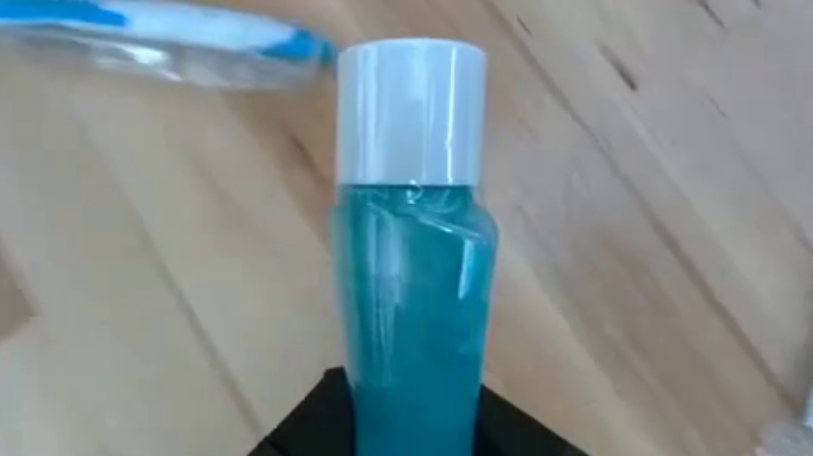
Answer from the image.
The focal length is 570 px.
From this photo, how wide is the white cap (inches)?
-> 0.8 inches
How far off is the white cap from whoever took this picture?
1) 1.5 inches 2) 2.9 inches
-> 2
